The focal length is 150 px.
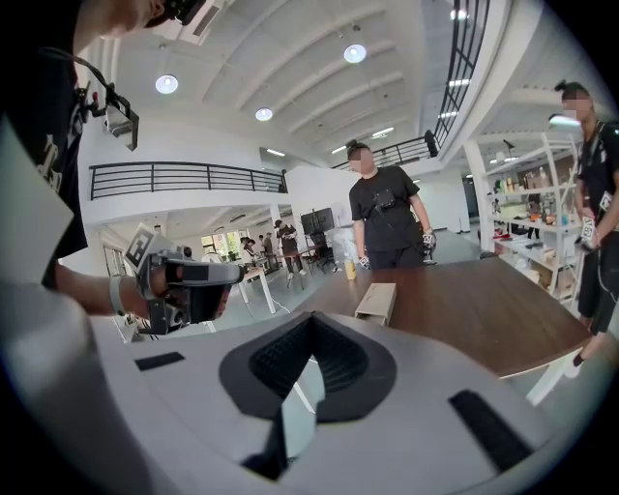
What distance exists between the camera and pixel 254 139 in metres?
4.73

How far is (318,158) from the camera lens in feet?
24.46

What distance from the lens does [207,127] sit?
10.992ft

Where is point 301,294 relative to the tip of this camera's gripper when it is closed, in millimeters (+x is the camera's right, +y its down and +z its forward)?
(-192, 898, 2480)

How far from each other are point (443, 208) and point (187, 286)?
258.58 inches

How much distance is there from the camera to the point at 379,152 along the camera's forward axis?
4.67 meters

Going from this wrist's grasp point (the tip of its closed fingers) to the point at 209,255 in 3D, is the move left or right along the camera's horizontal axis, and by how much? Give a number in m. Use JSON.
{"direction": "left", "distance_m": 1.306}

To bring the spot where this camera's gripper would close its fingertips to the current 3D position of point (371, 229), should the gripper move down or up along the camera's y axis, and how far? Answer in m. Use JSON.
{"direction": "up", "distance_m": 0.154}

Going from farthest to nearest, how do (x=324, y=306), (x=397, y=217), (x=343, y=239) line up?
1. (x=343, y=239)
2. (x=397, y=217)
3. (x=324, y=306)

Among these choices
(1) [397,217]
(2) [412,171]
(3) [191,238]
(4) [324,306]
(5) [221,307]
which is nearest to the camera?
(5) [221,307]

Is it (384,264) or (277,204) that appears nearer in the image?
(384,264)

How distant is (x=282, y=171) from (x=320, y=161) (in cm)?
300.8

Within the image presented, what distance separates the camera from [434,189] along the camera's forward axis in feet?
14.01

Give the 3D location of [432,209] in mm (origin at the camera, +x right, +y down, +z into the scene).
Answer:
(4488, -1242, 4455)

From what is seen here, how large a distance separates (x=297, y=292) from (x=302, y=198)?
3.54m

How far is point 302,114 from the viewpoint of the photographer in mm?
4883

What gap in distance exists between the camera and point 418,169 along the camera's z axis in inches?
153.77

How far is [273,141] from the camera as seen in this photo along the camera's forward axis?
17.497 ft

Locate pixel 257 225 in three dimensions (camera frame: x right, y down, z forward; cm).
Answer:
(-305.2, -95.3, 787.7)

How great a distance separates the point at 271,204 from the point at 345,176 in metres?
2.68

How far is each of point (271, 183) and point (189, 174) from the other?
2876 millimetres

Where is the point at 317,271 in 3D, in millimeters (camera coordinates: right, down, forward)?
(149, 758, 3821)

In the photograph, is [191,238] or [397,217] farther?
[191,238]

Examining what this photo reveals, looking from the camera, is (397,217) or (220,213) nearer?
(397,217)

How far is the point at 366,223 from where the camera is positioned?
1.14 meters

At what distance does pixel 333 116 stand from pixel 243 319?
302.24 inches

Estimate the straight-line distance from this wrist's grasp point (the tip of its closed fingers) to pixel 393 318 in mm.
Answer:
539
